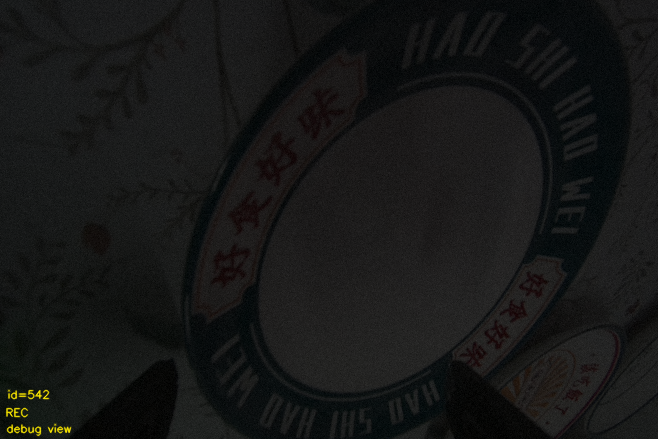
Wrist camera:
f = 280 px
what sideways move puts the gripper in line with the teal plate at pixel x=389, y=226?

Right by 2.8 centimetres

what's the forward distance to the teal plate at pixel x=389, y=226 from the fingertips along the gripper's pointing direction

3.2 centimetres

